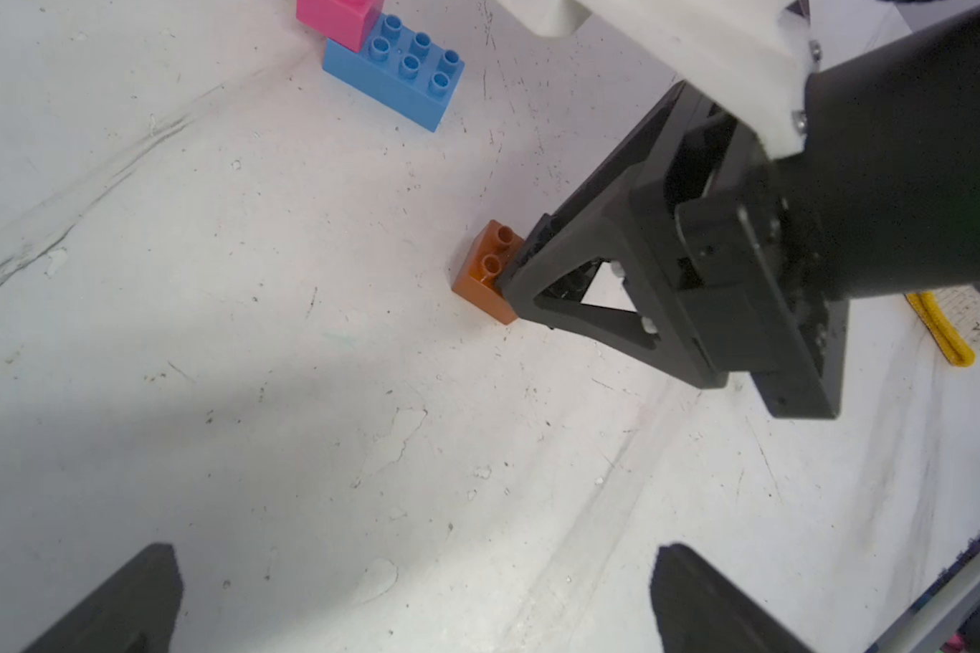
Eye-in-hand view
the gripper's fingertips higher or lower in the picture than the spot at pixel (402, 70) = Lower.
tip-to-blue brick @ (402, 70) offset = Left 10 mm, up 75 mm, forward 187 mm.
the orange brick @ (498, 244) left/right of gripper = Right.
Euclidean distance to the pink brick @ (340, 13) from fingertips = 206 mm.
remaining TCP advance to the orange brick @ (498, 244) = 145 mm.
